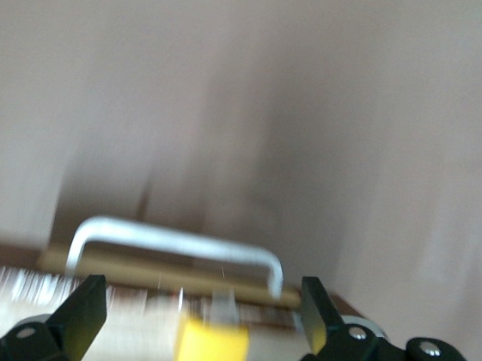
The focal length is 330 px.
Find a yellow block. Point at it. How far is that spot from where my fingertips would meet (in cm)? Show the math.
Where the fingertips would meet: pixel (204, 284), depth ~ 16.4 cm
Yellow block: pixel (202, 341), depth ~ 25.5 cm
Ahead = object depth - fingertip depth = 25.5 - 16.4 = 9.1 cm
Right of the fingertips ~ -0.7 cm
Down from the fingertips ~ 7.9 cm
Straight-line distance = sqrt(ahead**2 + right**2 + down**2) = sqrt(9.1**2 + (-0.7)**2 + 7.9**2) = 12.1 cm
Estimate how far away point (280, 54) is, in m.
0.42
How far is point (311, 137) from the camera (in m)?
0.43
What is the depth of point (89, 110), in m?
0.39
